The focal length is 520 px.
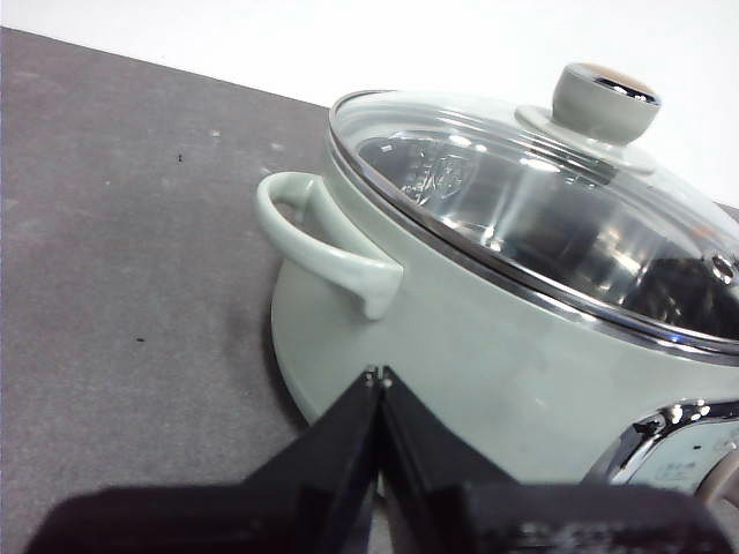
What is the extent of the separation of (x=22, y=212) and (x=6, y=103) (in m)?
0.185

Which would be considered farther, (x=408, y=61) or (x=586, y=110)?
(x=408, y=61)

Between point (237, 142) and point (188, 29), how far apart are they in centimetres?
22.2

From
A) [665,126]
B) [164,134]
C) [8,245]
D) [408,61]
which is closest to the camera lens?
[8,245]

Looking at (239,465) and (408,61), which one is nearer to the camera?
(239,465)

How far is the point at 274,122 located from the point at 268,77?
0.126 metres

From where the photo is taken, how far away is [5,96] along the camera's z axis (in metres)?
0.468

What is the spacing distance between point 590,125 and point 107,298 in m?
0.273

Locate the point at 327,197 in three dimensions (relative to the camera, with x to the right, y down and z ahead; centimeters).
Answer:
(-2.2, -3.4, 22.3)

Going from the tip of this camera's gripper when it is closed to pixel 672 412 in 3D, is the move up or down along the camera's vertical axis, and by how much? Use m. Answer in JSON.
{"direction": "down", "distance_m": 0.023}

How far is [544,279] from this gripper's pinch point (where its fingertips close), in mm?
75

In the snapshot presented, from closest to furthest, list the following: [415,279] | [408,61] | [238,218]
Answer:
[415,279] < [238,218] < [408,61]

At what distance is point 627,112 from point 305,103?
0.545 metres

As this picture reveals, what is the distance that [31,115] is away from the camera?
0.453m

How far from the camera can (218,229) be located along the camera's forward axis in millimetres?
396

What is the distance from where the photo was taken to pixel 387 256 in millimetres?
200

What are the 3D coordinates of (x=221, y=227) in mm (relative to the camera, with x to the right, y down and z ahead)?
(-119, -38, 399)

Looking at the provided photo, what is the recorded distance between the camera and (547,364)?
18.4 cm

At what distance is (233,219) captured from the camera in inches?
16.26

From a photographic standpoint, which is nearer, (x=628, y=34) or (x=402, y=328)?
(x=402, y=328)

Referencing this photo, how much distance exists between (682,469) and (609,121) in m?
0.149

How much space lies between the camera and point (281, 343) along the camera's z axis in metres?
0.275

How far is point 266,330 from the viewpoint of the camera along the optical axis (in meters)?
0.322

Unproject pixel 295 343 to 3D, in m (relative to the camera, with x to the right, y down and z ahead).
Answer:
(-0.041, 0.033, 0.259)

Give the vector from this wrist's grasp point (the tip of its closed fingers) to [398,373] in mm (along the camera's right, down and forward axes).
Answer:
(8, 12, 77)

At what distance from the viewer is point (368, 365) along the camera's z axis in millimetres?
218

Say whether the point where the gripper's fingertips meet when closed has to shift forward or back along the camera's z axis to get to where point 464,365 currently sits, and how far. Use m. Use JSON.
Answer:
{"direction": "forward", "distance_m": 0.062}
